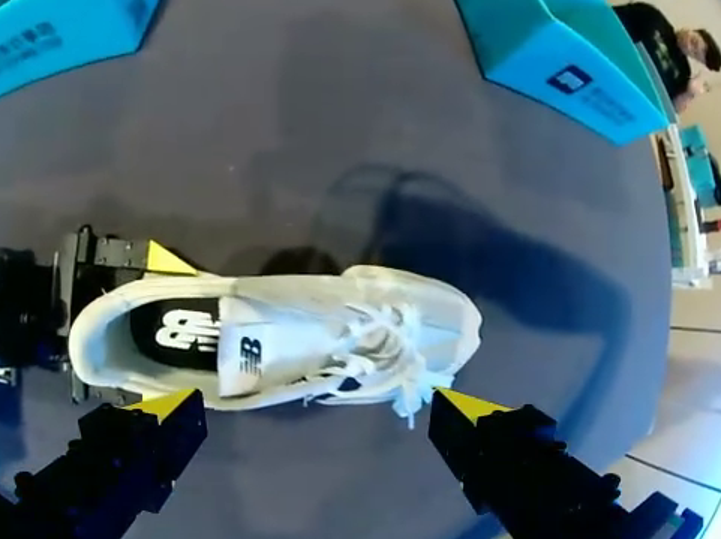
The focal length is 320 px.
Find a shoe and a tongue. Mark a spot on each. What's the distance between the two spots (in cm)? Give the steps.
Shoe: at (369, 336), depth ≈ 19.0 cm
Tongue: at (270, 348), depth ≈ 17.3 cm
Offset in the image plane ≈ 5.8 cm
Depth offset = 19.0 − 17.3 = 1.7 cm
Straight-line distance = √(offset in the image plane² + depth offset²) = √(5.8² + 1.7²) = 6.0 cm
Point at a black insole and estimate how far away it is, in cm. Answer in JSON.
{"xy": [173, 330], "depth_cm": 20.1}
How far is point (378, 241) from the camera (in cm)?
27.1
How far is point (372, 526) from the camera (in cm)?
26.6
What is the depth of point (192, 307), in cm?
20.2
